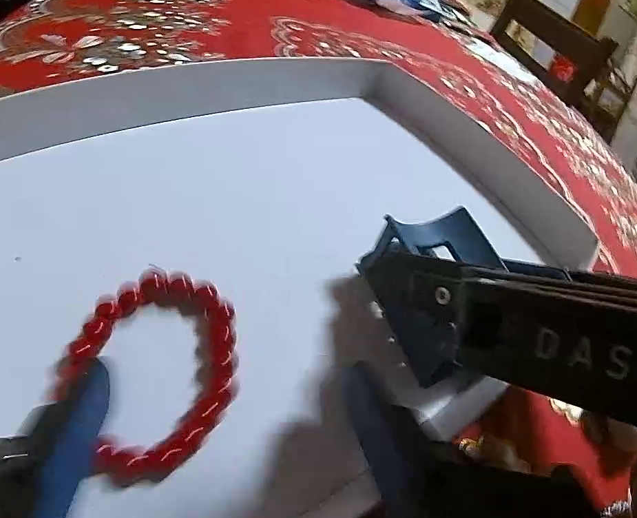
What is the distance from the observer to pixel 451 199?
0.26 metres

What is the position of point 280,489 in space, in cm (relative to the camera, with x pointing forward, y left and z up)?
(11.5, 0.9, -7.0)

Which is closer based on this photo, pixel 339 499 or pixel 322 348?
pixel 339 499

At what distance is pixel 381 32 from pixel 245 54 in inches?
10.87

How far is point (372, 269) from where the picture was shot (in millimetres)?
171

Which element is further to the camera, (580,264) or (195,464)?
(580,264)

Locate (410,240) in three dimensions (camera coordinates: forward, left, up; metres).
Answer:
(0.165, -0.037, 0.007)

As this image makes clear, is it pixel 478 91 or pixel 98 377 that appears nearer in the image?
pixel 98 377

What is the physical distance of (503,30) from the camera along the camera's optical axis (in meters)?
0.95

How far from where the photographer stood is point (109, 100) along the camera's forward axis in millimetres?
190

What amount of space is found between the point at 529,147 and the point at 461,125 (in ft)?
0.53

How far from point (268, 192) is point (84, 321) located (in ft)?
0.36

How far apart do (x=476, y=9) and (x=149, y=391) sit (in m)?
3.19

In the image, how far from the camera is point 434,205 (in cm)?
24.6

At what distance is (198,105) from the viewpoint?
9.09 inches

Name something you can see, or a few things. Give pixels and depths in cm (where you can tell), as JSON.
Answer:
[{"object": "red bead bracelet", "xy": [163, 375]}, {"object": "shallow white cardboard tray", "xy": [136, 92], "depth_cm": 19.8}]

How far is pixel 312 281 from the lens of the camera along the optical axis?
0.576ft

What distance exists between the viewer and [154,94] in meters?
0.21
